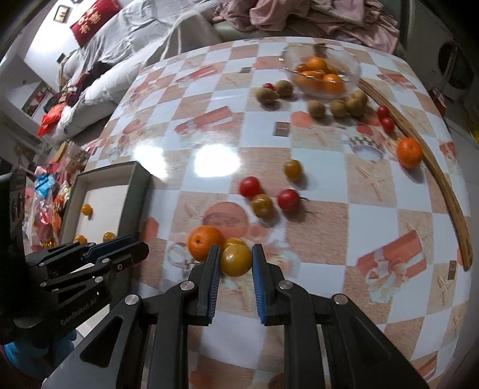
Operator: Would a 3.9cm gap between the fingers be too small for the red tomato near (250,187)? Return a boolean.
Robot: false
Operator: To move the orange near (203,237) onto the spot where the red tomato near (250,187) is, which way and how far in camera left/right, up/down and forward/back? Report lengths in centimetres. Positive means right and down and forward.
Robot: +4.4, -4.7, +1.7
